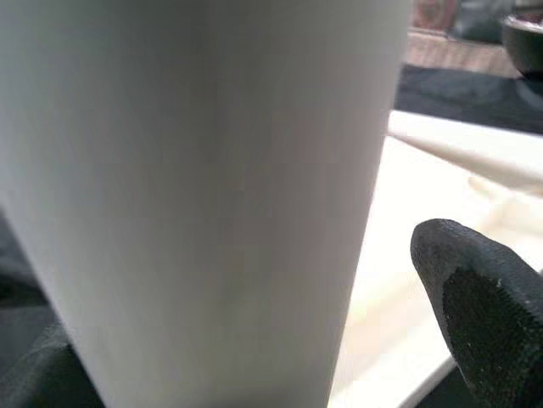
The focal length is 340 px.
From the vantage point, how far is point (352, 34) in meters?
0.041

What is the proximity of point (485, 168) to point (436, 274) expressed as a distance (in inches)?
10.29

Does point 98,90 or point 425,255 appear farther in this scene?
point 425,255

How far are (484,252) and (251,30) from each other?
63 millimetres

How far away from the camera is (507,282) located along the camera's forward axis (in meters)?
0.063

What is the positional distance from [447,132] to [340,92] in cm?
32.6

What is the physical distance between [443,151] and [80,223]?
337 mm

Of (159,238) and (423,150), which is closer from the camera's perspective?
(159,238)

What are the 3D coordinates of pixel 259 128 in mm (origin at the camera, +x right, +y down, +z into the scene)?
(-2, -9, 43)

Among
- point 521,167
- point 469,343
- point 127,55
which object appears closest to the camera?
point 127,55

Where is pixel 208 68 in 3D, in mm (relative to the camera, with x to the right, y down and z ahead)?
(-7, -15, 39)

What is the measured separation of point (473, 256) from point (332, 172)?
0.137 ft

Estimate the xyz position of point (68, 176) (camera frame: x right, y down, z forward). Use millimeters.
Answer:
(-25, -3, 43)

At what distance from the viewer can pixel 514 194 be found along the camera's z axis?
277 mm

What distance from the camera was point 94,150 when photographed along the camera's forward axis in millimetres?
41

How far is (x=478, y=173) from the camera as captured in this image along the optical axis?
11.87 inches

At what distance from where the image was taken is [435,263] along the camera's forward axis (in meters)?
0.083

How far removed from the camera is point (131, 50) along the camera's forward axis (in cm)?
3.7

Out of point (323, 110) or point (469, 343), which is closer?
point (323, 110)

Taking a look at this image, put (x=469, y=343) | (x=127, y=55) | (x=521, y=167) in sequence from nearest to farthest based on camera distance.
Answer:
(x=127, y=55)
(x=469, y=343)
(x=521, y=167)

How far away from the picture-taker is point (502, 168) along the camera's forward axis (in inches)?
11.16

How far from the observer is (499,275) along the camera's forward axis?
0.211 feet
